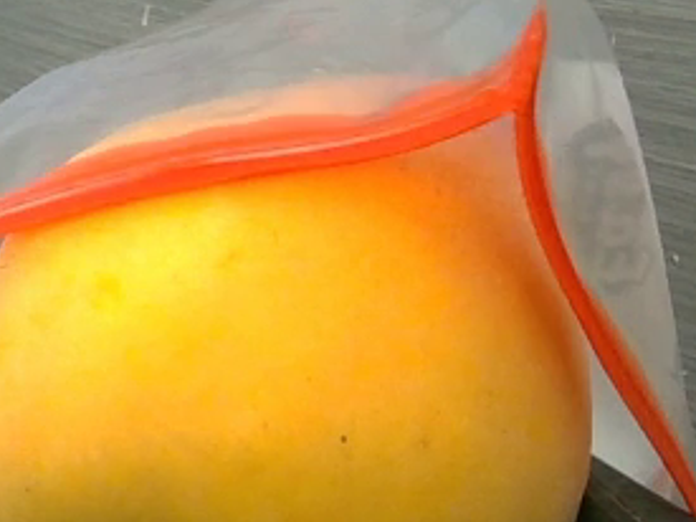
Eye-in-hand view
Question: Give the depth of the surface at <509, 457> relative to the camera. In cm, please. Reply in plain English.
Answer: The surface at <509, 457> sits about 10.3cm away.

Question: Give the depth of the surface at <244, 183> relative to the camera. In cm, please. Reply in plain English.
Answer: The surface at <244, 183> sits about 10.3cm away.

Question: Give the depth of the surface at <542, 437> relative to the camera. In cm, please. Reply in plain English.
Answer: The surface at <542, 437> sits about 10.7cm away.

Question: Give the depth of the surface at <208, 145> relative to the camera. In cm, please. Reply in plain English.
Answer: The surface at <208, 145> sits about 10.2cm away.

